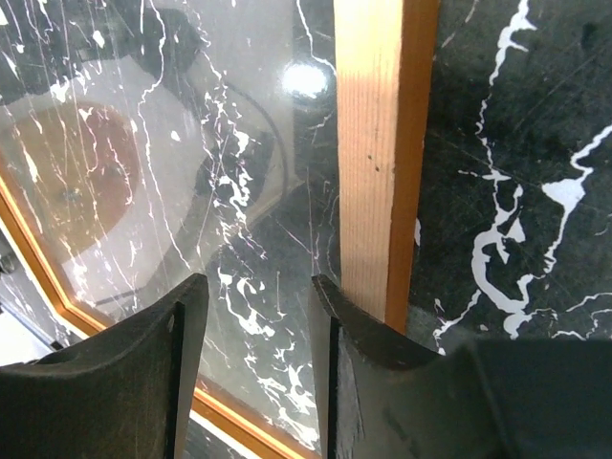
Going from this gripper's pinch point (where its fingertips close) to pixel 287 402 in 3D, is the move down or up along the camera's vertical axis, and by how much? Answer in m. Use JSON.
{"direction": "down", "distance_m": 0.081}

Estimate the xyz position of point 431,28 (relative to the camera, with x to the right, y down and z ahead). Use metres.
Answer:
(0.027, -0.044, 0.092)

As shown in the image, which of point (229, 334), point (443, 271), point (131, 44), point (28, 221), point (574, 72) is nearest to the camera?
point (574, 72)

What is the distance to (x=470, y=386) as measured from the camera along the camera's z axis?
0.038 meters

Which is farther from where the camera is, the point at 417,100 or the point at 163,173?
the point at 163,173

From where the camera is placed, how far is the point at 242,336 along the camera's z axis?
0.739ft

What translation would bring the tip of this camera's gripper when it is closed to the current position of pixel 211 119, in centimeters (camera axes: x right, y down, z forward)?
(-1.6, -5.9, 0.1)

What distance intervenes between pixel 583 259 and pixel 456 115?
0.153 feet

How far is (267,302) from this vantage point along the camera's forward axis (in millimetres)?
193

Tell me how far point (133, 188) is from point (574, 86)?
0.614 feet

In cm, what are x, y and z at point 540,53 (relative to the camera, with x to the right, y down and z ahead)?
(4.7, -3.6, 8.7)

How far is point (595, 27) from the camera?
80 mm

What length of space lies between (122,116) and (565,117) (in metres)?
0.164

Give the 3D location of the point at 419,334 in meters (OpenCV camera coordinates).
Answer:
(0.040, 0.037, 0.149)

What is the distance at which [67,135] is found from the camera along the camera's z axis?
0.217 meters

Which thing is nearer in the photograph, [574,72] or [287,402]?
[574,72]

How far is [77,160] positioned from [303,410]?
190mm

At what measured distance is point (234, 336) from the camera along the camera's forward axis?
0.755 feet

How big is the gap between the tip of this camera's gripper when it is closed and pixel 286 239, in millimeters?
23

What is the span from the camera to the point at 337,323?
3.78 inches

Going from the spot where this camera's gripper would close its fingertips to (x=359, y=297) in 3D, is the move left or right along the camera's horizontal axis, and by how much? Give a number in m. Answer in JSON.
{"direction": "right", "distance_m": 0.034}

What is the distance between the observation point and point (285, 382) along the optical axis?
0.742 feet

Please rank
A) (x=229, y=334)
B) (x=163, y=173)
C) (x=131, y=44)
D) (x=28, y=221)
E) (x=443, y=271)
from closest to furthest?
(x=443, y=271) < (x=131, y=44) < (x=163, y=173) < (x=229, y=334) < (x=28, y=221)

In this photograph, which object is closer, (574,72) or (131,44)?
(574,72)

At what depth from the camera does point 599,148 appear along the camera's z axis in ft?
0.296

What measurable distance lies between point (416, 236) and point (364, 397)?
0.071 m

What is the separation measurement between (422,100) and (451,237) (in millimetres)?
41
